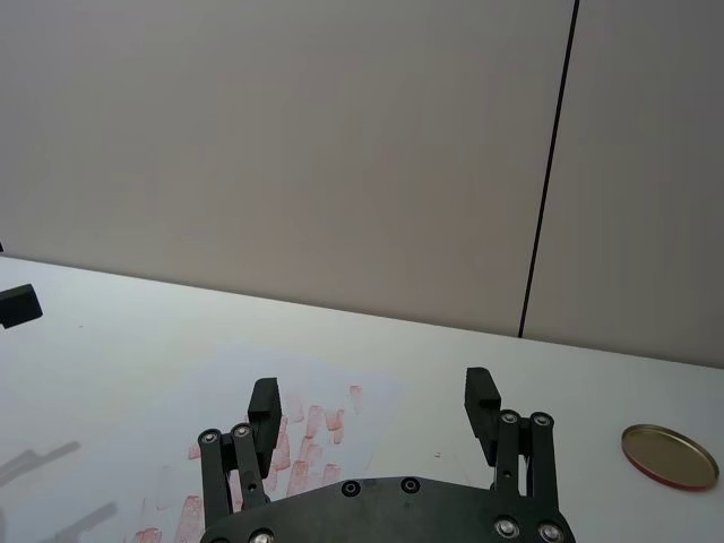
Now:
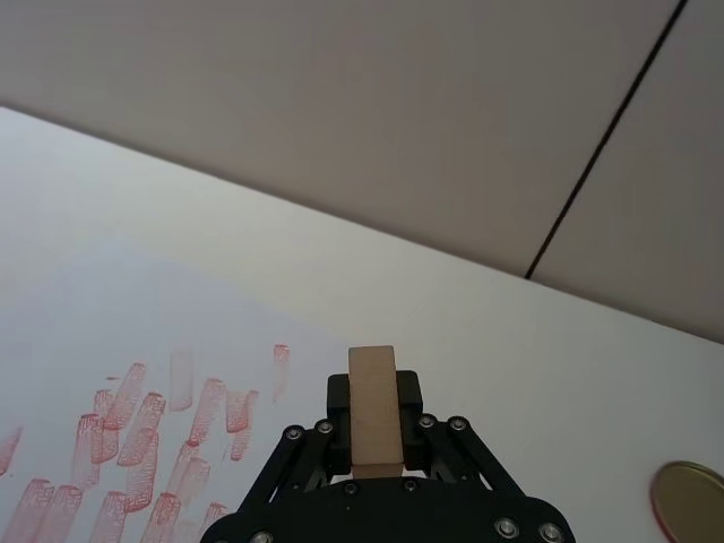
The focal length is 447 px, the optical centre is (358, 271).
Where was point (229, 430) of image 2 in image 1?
[329, 429]
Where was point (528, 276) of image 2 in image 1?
[520, 336]
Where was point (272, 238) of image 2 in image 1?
[336, 330]
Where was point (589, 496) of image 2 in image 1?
[578, 450]
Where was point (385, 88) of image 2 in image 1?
[398, 227]
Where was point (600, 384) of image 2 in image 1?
[577, 390]
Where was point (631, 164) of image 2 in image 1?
[553, 246]
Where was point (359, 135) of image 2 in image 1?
[386, 257]
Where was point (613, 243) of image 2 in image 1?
[563, 299]
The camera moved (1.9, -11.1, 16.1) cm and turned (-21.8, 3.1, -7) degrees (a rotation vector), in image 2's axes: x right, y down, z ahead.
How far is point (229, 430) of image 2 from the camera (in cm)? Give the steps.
In image 1: (329, 429)
Lens distortion: small
With the camera's turn undone = (329, 429) rotated by (21.8, -3.1, 7) degrees = (299, 248)
Shift in y = 248 - 430 = -182 px
Pixels from centre = 248 - 271 = -23 px
Depth = (focal length × move down - pixels from centre × move ahead) / shift = (447 × (-11.1) - (-23) × 16.1) / (-182) = (-4961.7 - (-370.3)) / (-182) = -4591.4 / (-182) = 25.2 cm
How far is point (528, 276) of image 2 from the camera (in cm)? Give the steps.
In image 1: (520, 336)
Lens distortion: small
With the camera's turn undone = (520, 336) rotated by (21.8, -3.1, 7) degrees = (496, 182)
Shift in y = 182 - 276 = -94 px
Pixels from centre = 182 - 271 = -89 px
Depth = (focal length × move down - pixels from centre × move ahead) / shift = (447 × (-11.1) - (-89) × 16.1) / (-94) = (-4961.7 - (-1432.9)) / (-94) = -3528.8 / (-94) = 37.5 cm
